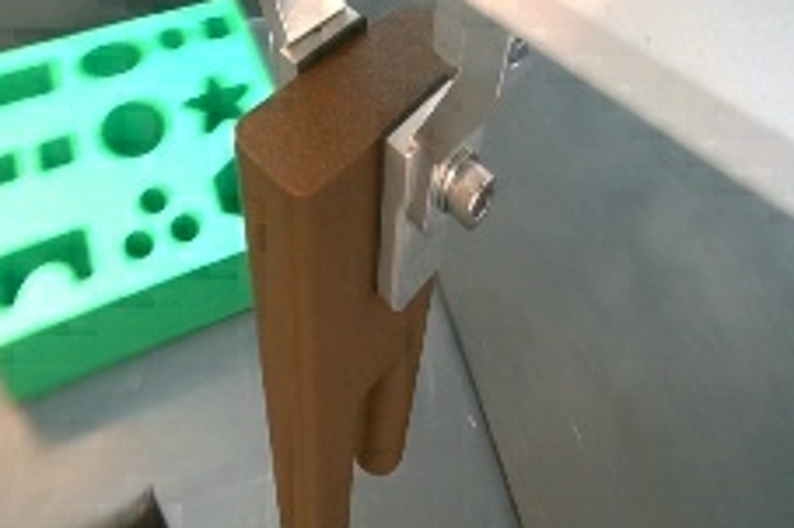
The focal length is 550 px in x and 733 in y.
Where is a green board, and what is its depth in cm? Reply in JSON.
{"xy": [106, 222], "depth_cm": 37.5}
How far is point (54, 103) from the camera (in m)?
0.426
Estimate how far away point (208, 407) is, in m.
0.372
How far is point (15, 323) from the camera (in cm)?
33.5
